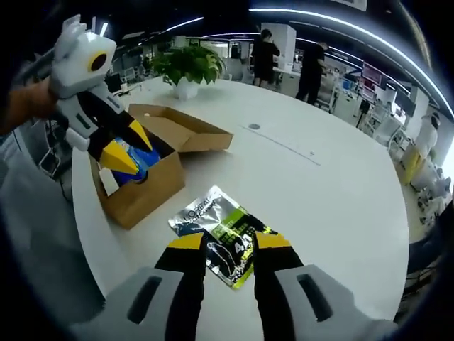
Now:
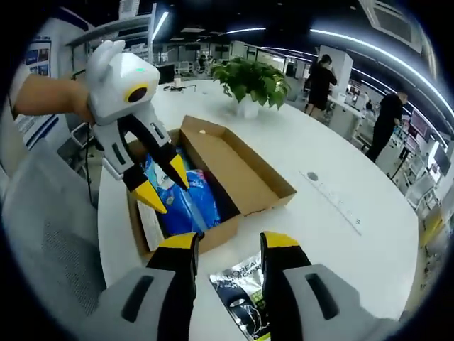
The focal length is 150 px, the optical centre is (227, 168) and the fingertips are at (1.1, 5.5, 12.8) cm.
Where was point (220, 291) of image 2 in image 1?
[181, 235]
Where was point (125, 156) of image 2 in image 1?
[89, 122]
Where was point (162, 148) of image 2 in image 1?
[120, 116]
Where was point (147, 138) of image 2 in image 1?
[105, 109]
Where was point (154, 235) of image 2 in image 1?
[111, 187]
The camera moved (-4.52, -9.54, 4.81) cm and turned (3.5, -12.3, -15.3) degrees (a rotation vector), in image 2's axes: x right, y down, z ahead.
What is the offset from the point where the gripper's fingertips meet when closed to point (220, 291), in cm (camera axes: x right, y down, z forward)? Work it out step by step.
In image 1: (181, 235)
Lens distortion: too large to triangulate
Depth by eye ≈ 18.2 cm
Right of the camera ≈ -1.2 cm
Down from the camera ≈ 20.1 cm
From the fingertips = (right, down, depth) - fingertips = (-1.2, 20.1, 18.2) - (1.1, 5.5, 12.8) = (-2.3, 14.6, 5.4) cm
Between the fingers? no
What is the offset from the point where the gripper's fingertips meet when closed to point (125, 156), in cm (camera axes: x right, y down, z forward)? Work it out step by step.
In image 1: (89, 122)
Lens distortion: too large to triangulate
Depth by eye ≈ 13.7 cm
Right of the camera ≈ -11.2 cm
Down from the camera ≈ -1.3 cm
From the fingertips = (right, down, depth) - fingertips = (-11.2, -1.3, 13.7) - (1.1, 5.5, 12.8) = (-12.3, -6.8, 0.9) cm
Between the fingers? no
